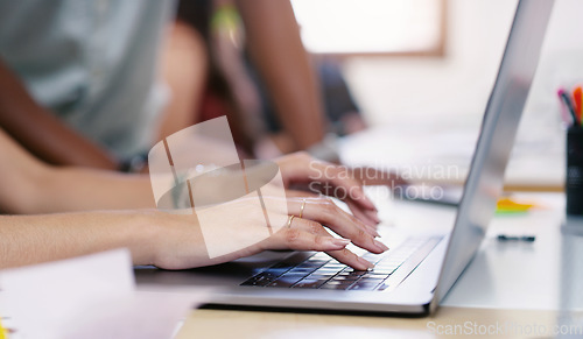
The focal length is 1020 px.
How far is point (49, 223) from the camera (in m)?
0.768
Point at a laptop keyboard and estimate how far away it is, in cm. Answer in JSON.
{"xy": [344, 274], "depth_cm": 74.4}
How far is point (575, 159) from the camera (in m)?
0.949
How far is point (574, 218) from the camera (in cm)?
96.8
